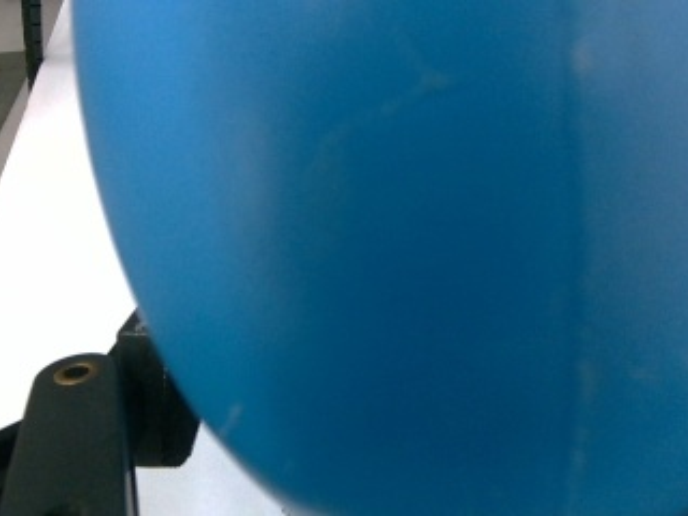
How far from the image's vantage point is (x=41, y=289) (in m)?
0.20

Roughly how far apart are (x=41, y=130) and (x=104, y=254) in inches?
4.41

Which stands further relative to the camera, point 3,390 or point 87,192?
point 87,192

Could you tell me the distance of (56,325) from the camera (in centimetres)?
19.0

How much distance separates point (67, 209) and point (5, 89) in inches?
58.66

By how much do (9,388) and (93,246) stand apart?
0.233ft

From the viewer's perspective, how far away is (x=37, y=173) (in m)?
0.24

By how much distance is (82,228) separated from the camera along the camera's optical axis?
0.22 metres

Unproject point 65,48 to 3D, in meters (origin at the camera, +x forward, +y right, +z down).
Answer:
(0.308, -0.194, -0.146)

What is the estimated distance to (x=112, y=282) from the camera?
20.2 centimetres

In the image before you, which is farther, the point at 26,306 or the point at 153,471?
the point at 26,306

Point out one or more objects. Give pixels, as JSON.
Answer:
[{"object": "blue bottle", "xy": [439, 237]}]

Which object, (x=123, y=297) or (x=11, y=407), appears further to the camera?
(x=123, y=297)

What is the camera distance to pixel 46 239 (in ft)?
0.71

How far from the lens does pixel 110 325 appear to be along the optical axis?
0.19m

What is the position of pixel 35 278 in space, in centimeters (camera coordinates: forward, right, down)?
(20.4, -14.3, 1.0)

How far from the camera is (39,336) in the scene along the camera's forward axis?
187 mm

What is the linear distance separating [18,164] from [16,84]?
144.4 centimetres
